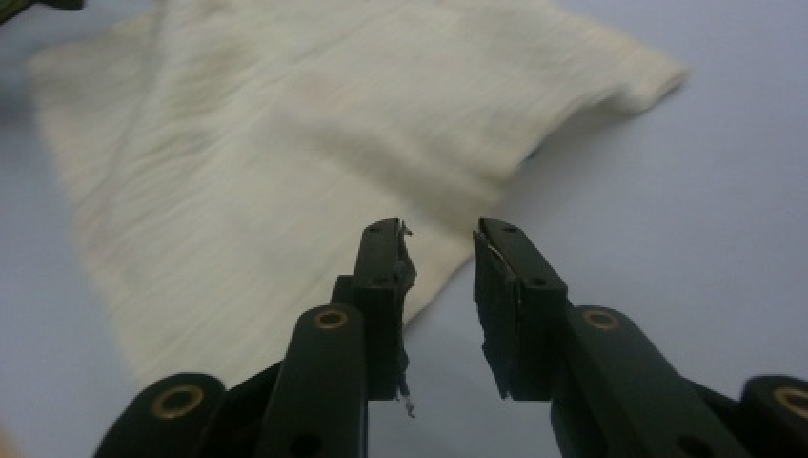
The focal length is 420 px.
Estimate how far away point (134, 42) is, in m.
0.256
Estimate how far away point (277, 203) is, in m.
0.184
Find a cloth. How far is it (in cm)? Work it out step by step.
Position in the image: (286, 144)
Opposite edges: (77, 235), (629, 38)
Apparent size = √((629 − 77)² + (235 − 38)²) = 586 px
Physical size ≈ 28.4 cm
Distance from the camera = focal length × physical size ÷ apparent size = 420 × 28.4 ÷ 586 = 20.4 cm
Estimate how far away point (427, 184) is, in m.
0.176
